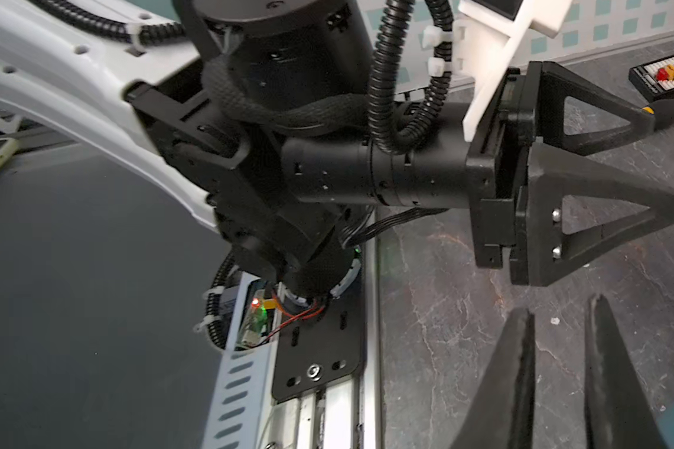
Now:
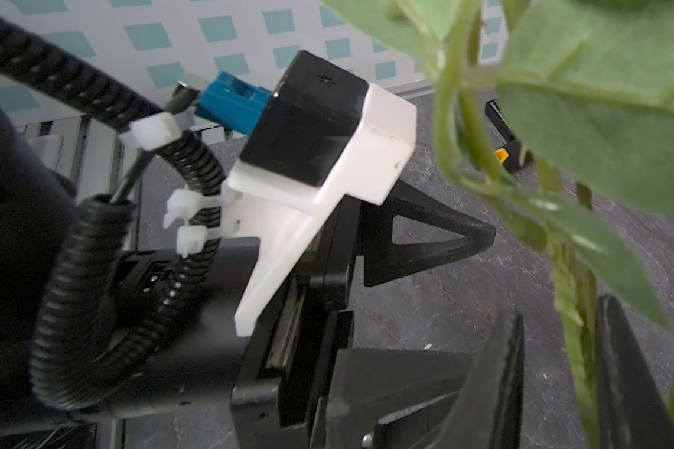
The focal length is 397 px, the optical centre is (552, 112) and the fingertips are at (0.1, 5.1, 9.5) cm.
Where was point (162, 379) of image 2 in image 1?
[422, 174]
